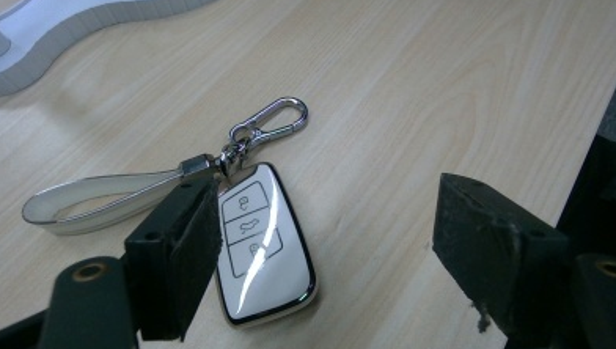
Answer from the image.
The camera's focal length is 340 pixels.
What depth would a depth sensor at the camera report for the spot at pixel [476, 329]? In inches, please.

Looks like 5.4 inches.

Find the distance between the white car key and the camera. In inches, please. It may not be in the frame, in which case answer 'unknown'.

Close to 5.5 inches.

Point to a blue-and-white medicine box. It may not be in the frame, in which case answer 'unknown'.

unknown

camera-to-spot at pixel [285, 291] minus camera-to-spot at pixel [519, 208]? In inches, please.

About 2.2 inches further away.

